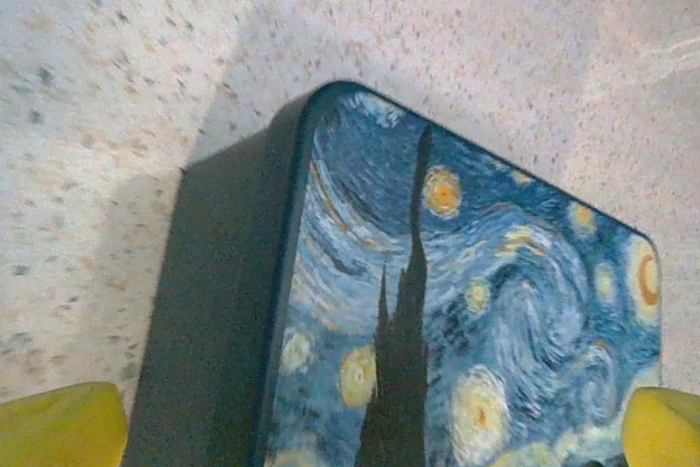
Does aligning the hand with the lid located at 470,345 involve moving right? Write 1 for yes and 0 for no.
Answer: 1
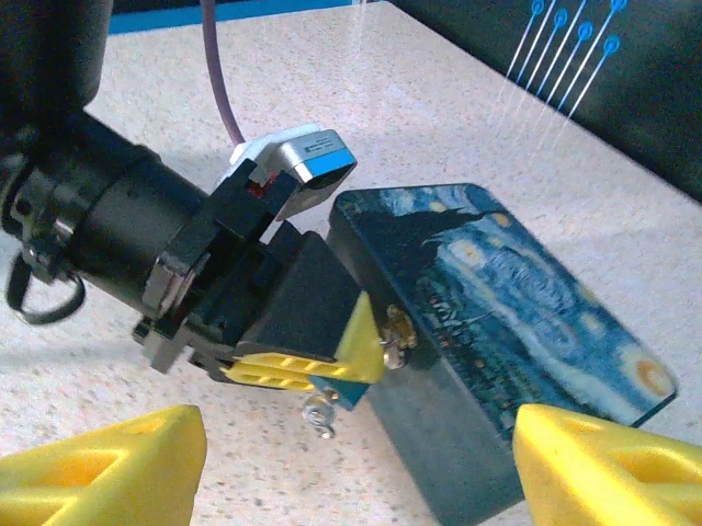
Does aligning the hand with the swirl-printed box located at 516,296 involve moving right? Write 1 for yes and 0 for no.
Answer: 1
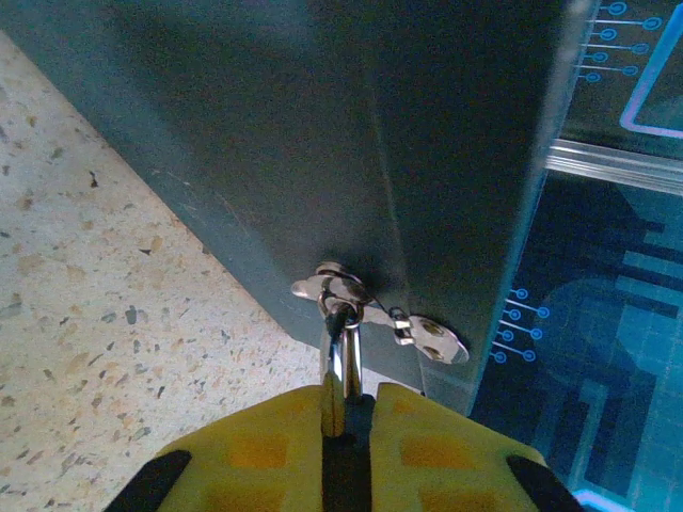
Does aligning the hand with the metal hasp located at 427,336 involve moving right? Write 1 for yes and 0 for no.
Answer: 1
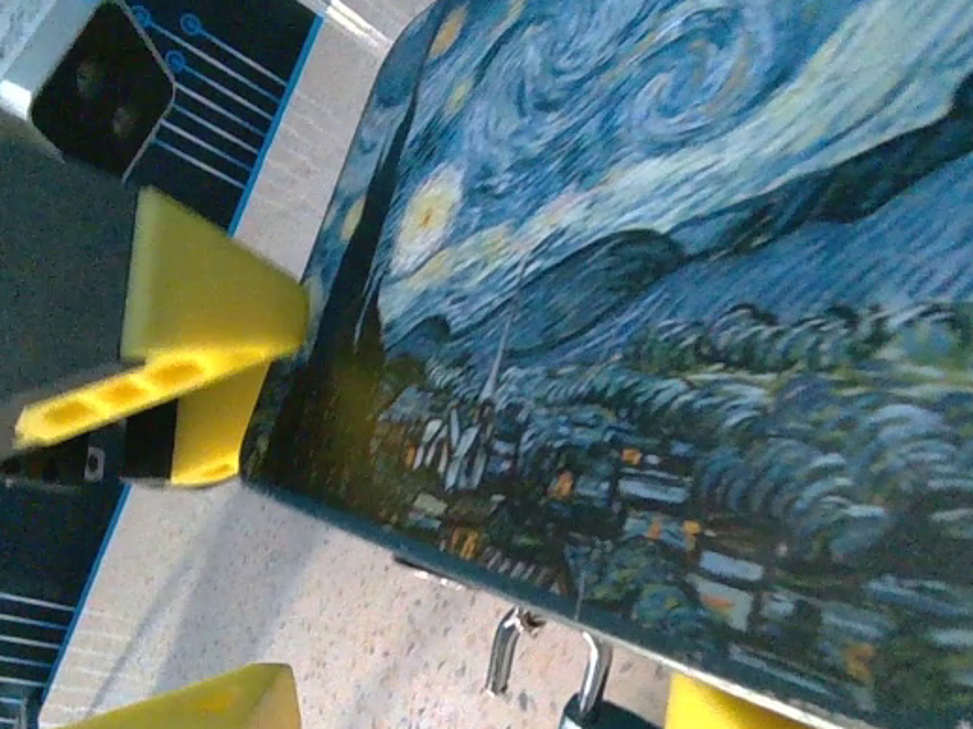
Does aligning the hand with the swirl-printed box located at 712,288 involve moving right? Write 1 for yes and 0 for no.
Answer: 1
